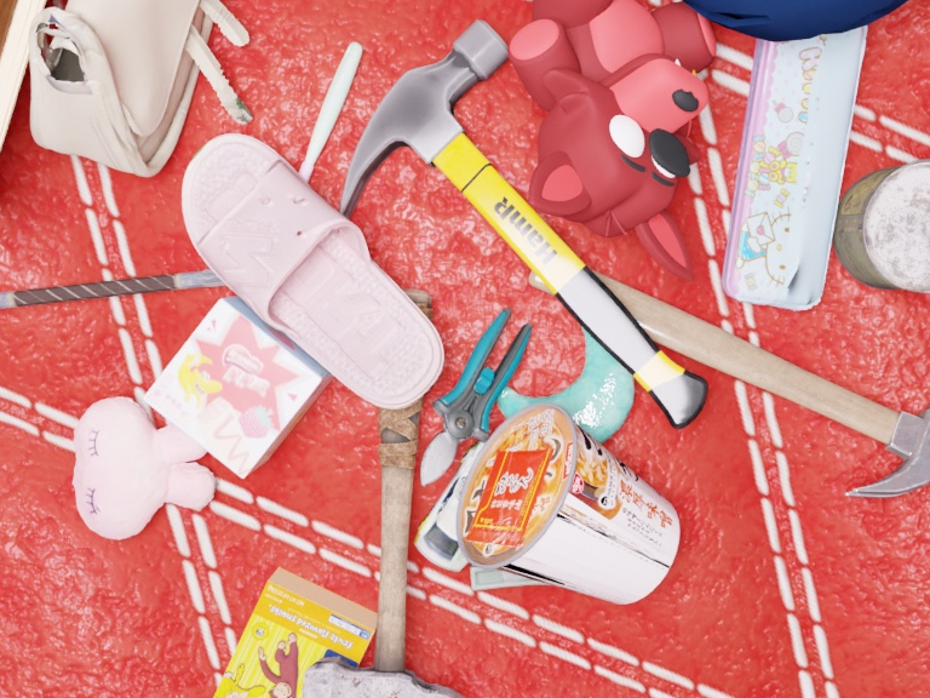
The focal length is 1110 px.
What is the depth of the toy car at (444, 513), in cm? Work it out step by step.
Edges: (475, 443), (458, 571)
Actual size: about 9.8 cm
Size in the image = sqrt((475 - 458)^2 + (571 - 443)^2) = 129 px
Distance from the camera = focal length * actual size / size in the image = 1110 * 9.8 / 129 = 84.3 cm
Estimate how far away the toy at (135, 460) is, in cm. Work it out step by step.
Edges: (72, 481), (215, 481)
Actual size: about 10.8 cm
Size in the image = 215 - 72 = 143 px
Distance from the camera = focal length * actual size / size in the image = 1110 * 10.8 / 143 = 83.8 cm
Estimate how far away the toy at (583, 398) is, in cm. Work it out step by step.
Edges: (504, 416), (602, 345)
Actual size: about 9.0 cm
Size in the image = sqrt((602 - 504)^2 + (416 - 345)^2) = 121 px
Distance from the camera = focal length * actual size / size in the image = 1110 * 9.0 / 121 = 82.6 cm
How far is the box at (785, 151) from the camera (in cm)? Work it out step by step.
Edges: (814, 36), (769, 306)
Actual size: about 19.8 cm
Size in the image = sqrt((814 - 769)^2 + (306 - 36)^2) = 274 px
Distance from the camera = focal length * actual size / size in the image = 1110 * 19.8 / 274 = 80.2 cm
